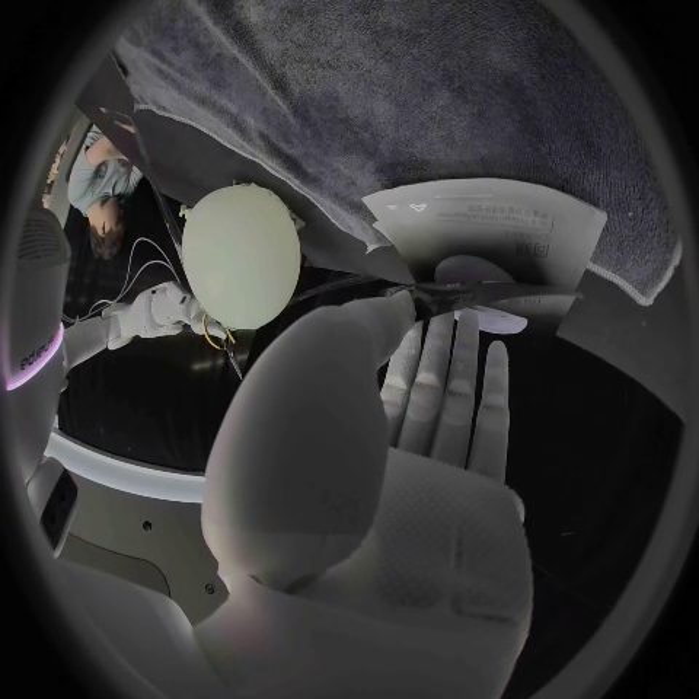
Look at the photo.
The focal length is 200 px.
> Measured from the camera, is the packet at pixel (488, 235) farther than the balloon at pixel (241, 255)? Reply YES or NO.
NO
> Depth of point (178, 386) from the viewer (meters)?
1.067 meters
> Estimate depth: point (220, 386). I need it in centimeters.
126.2 centimeters
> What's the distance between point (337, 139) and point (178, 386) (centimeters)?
158.3 centimeters
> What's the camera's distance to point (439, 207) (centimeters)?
10.7 centimeters
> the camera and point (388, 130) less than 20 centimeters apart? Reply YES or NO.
YES
